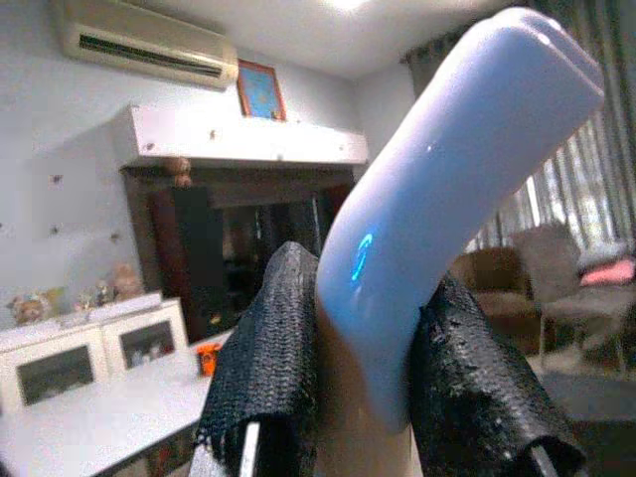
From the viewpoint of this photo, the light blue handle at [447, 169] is 0.065 m away.
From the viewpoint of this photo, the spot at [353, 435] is 0.074 m away.
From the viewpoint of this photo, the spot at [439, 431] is 0.061 m away.
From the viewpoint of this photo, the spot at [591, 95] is 0.069 m away.
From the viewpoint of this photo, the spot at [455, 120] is 0.065 m away.
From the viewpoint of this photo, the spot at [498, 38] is 0.065 m away.
